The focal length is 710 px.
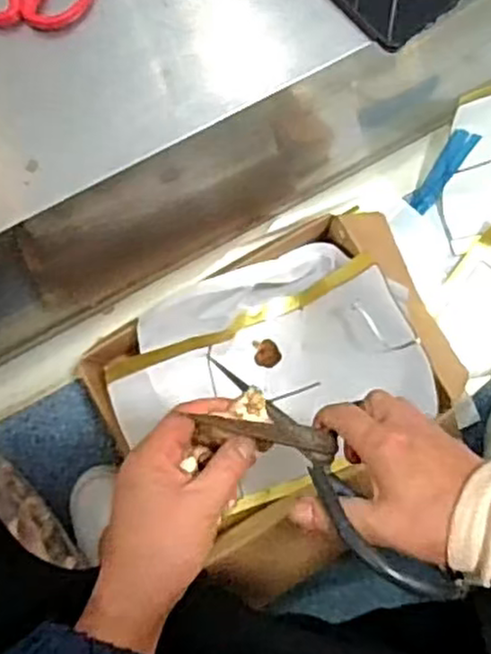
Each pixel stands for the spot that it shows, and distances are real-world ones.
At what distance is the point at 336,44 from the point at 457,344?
0.467 metres

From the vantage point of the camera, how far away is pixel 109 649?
0.374 m

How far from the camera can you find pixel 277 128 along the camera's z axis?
2.540 feet

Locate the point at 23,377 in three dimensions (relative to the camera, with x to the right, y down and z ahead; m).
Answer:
(-0.255, 0.055, 0.850)

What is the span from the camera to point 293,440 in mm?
438

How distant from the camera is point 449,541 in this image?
375 millimetres

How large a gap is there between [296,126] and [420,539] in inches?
21.15

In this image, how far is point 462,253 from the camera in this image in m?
0.842

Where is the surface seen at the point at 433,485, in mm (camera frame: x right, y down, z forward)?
(102, 85, 388)

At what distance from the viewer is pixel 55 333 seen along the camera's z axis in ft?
2.732

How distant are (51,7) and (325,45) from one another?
0.208 m

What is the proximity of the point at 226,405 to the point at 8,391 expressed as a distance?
1.558 ft

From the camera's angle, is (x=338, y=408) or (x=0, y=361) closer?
(x=338, y=408)

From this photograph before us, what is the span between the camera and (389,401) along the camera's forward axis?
1.504ft

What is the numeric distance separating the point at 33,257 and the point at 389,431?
1.557ft

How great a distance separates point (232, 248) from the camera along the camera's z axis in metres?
0.816

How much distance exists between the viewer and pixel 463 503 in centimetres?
37.7

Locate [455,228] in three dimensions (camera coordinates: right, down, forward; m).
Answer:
(0.258, -0.122, 0.846)

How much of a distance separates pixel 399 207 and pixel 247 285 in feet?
0.768
